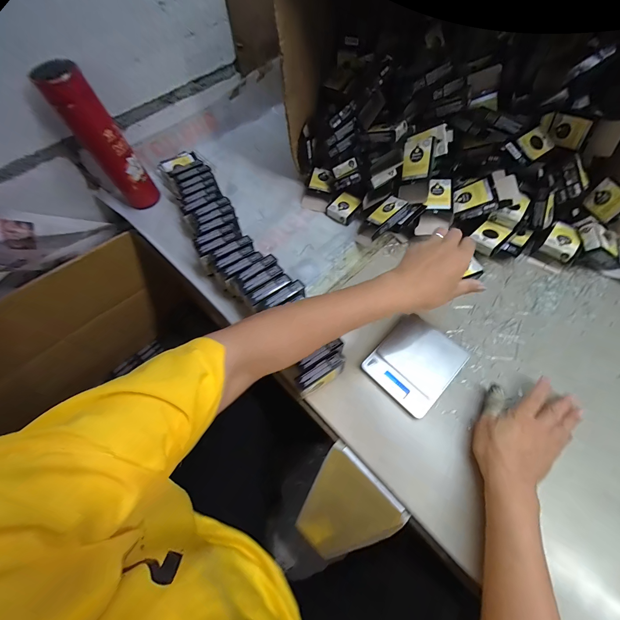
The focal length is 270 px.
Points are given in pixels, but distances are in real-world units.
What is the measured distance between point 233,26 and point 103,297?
0.650 meters

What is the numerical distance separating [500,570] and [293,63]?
713mm

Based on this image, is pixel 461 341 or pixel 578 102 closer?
pixel 461 341

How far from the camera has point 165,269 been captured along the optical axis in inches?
27.75

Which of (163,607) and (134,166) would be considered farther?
(134,166)

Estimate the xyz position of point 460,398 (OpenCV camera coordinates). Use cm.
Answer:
(21.1, 12.5, 38.1)

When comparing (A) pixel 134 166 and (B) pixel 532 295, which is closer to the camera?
(B) pixel 532 295

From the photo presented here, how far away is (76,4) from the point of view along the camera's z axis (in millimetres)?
408

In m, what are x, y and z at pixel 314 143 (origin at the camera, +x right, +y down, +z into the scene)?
(0.010, -0.349, 0.572)

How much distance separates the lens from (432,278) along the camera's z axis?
0.318 metres

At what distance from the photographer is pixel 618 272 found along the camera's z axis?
46.7 cm

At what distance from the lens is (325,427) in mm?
378

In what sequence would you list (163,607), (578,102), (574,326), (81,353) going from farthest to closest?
(81,353) > (578,102) > (574,326) > (163,607)

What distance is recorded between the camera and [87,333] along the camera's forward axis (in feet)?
2.086

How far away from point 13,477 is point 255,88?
0.832m

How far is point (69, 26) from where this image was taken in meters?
0.398

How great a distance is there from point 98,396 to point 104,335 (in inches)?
22.65

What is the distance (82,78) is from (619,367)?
910 millimetres

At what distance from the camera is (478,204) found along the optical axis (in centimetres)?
46.4

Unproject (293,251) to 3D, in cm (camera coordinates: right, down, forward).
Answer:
(-2.9, -11.0, 51.0)

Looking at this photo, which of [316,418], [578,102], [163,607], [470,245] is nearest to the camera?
[163,607]

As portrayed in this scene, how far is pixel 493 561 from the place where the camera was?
10.64 inches

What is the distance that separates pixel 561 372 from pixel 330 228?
1.431 feet
